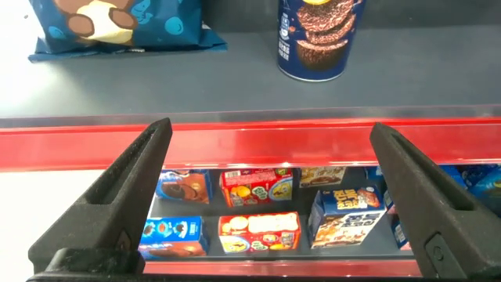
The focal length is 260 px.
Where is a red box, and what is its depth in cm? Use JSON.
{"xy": [267, 231], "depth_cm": 46.4}
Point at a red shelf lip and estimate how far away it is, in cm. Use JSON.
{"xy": [305, 142], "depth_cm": 21.0}
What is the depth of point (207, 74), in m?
0.244
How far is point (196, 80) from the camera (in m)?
0.239
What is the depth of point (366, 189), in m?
0.432
